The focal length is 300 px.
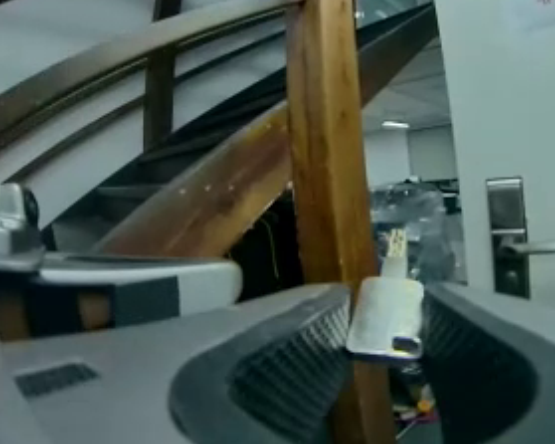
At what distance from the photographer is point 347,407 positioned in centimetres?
86.7

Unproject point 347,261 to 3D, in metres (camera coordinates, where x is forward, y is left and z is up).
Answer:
(0.761, -0.168, -0.103)

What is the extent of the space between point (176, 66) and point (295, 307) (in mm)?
2066

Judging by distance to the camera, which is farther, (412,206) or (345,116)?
(412,206)

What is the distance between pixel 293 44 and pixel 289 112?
19.2 centimetres

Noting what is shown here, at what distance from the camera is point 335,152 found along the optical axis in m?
0.718

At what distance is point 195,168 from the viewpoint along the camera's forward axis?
0.668 metres

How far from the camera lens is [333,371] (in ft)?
0.363

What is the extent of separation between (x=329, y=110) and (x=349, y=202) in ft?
0.780

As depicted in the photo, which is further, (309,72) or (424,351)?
(309,72)

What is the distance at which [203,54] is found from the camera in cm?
188.8

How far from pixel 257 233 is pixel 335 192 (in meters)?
0.575

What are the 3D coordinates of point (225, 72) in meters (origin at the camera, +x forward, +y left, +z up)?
(1.992, 0.409, 0.996)

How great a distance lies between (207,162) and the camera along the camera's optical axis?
68.0 centimetres

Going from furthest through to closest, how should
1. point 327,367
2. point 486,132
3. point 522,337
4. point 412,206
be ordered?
point 412,206
point 486,132
point 327,367
point 522,337

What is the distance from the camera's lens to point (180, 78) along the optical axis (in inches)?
71.54

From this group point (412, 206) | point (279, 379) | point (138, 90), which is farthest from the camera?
point (138, 90)

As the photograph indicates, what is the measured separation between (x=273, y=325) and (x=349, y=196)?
0.699m

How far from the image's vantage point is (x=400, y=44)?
1.193 meters

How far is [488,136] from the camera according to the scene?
1.476 ft

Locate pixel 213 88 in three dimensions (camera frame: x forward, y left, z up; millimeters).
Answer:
(1963, 467, 857)

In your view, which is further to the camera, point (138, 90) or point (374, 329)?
point (138, 90)

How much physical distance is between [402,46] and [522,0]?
3.266ft
